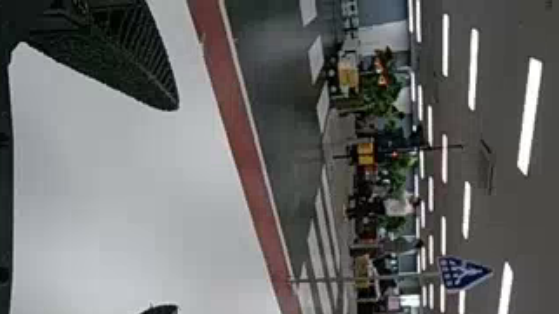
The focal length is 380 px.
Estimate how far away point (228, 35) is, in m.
2.848
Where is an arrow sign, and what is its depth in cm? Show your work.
Location: (464, 274)
Opposite edges: (440, 277), (480, 264)
Span in the image = √((480 - 440)² + (277 - 264)²) = 42 px
True span ≈ 40.7 cm
Depth = focal length · true span / span in the image = 380 · 40.7 / 42 = 368.2 cm
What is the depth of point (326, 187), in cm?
670.8
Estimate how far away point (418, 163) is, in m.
8.743
